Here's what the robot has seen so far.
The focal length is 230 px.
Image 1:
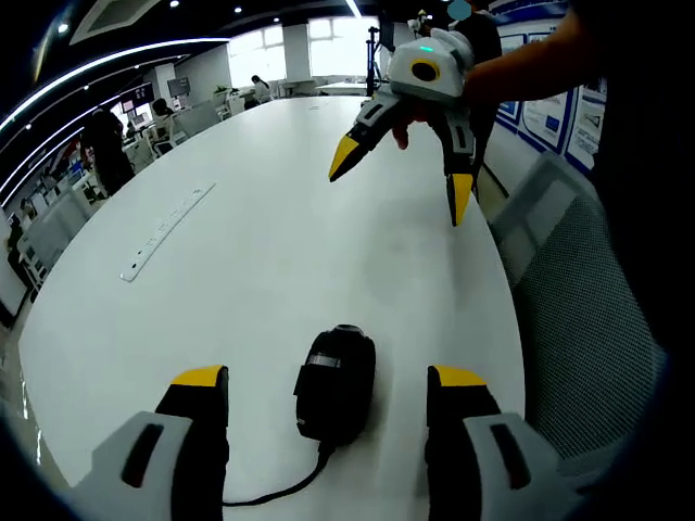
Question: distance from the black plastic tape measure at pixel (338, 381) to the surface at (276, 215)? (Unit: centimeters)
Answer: 29.8 cm

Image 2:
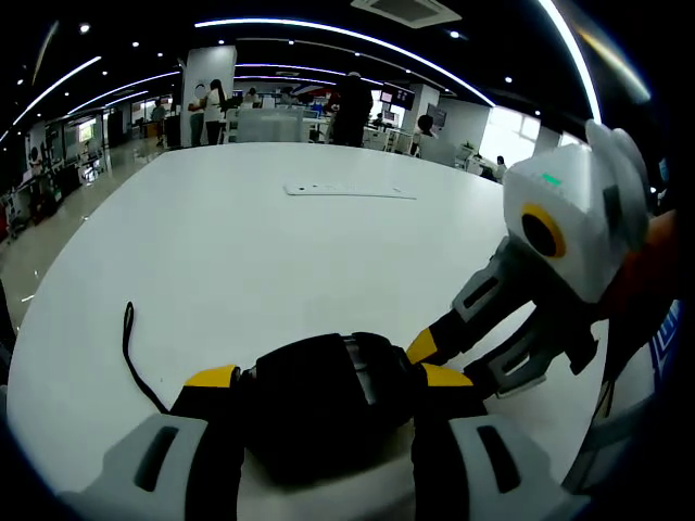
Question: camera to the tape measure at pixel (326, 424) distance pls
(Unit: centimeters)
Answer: 6.3 cm

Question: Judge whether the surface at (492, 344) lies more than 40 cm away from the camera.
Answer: No

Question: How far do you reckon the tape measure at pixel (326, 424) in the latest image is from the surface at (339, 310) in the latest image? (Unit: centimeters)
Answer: 14.1 cm

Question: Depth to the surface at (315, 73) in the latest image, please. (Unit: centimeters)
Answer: 482.7 cm

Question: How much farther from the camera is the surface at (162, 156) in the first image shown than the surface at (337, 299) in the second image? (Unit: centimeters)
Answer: 53.3 cm

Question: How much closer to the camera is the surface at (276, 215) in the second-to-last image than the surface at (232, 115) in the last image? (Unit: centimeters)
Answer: 187.6 cm

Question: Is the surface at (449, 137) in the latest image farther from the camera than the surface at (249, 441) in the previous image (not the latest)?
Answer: Yes

